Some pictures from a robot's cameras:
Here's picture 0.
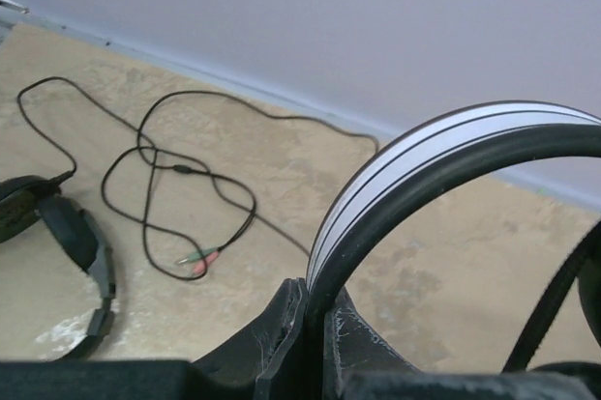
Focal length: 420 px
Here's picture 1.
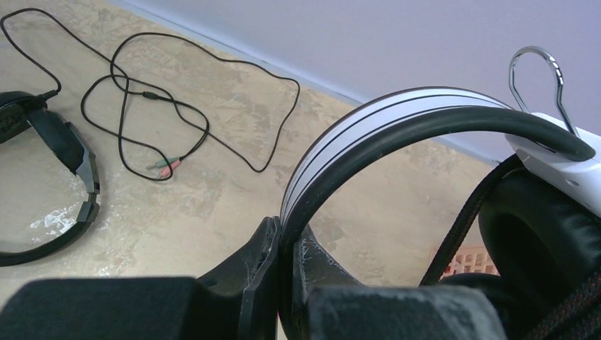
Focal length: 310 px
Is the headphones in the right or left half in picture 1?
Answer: left
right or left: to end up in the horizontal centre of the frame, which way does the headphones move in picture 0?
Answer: right
